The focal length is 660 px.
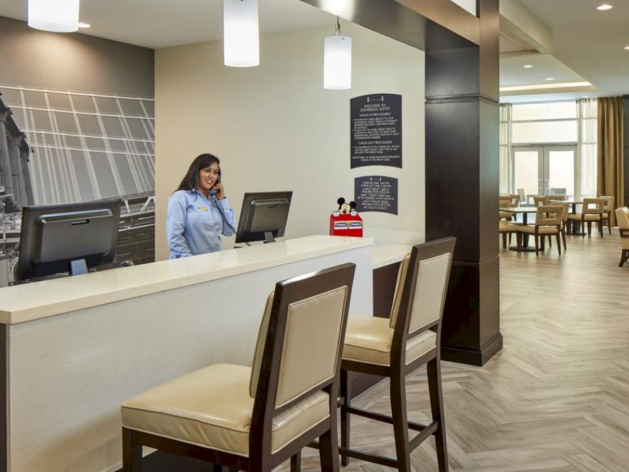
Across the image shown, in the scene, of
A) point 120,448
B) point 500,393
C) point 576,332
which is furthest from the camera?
point 576,332

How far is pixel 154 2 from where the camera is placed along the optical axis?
17.1ft

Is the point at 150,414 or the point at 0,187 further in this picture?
the point at 0,187

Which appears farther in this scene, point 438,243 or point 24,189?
point 24,189

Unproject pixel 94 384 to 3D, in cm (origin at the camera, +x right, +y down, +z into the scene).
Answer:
(-71, 48, 213)

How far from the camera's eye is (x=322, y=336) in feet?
6.08

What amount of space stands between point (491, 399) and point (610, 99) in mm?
13373

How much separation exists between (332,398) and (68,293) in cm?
89

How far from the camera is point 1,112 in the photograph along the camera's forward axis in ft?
19.1

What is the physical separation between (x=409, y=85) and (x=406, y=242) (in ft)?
4.11

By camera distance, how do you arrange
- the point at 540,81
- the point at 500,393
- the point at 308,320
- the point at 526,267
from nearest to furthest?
the point at 308,320
the point at 500,393
the point at 526,267
the point at 540,81

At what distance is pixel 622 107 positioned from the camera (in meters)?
15.1

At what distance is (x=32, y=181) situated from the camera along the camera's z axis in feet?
19.9

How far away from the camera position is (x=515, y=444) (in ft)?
10.7

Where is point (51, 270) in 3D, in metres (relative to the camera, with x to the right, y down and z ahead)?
(-1.01, 0.13, 2.57)

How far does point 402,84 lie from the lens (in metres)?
5.33

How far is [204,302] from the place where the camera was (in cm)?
259

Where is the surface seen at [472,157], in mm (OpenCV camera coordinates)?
(1086, -536, 4521)

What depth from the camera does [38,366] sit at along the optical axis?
1925 mm

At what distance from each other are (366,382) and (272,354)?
259cm

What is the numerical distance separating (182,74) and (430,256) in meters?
4.99

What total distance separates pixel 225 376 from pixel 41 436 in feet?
1.83
